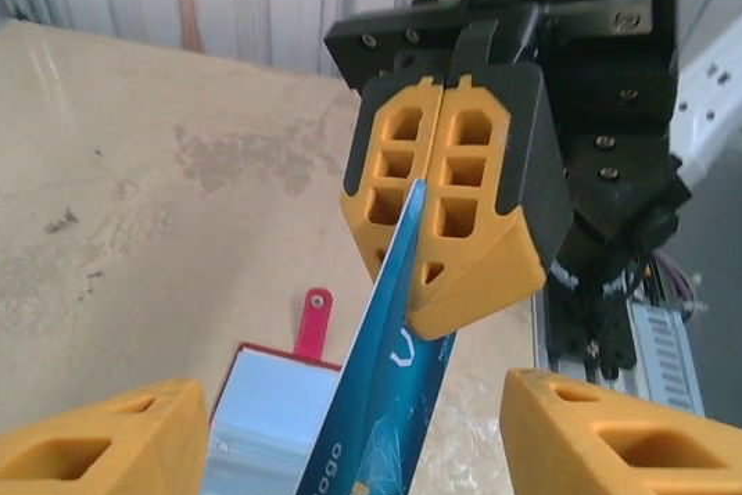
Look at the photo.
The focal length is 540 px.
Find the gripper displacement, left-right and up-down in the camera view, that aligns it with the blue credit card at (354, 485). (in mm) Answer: Needs 1 mm right and 41 mm down to point at the blue credit card at (354, 485).
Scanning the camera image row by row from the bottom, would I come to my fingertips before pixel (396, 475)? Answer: No.
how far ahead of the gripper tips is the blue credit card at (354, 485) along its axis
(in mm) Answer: Estimated 12 mm.
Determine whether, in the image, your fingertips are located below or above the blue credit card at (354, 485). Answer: The fingertips appear above the blue credit card at (354, 485) in the image.
